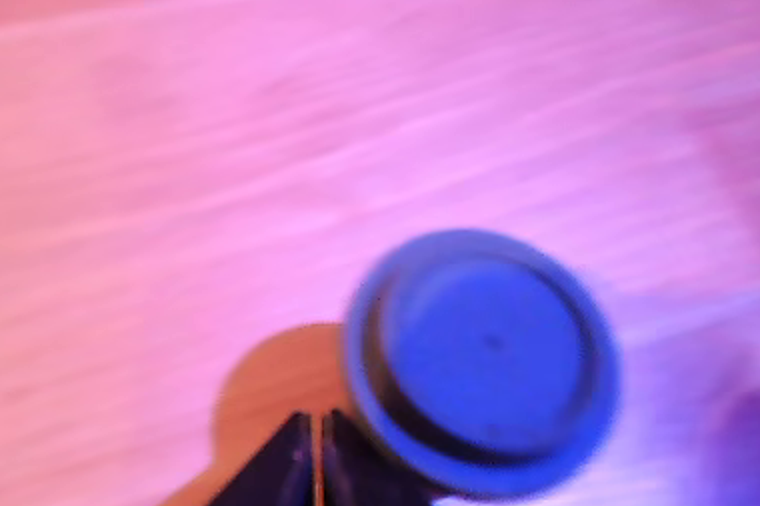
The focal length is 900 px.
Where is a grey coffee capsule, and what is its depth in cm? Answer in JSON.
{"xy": [487, 359], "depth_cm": 11.6}
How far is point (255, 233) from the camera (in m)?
0.171
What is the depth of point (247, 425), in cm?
15.6
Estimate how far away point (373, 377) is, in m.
0.117
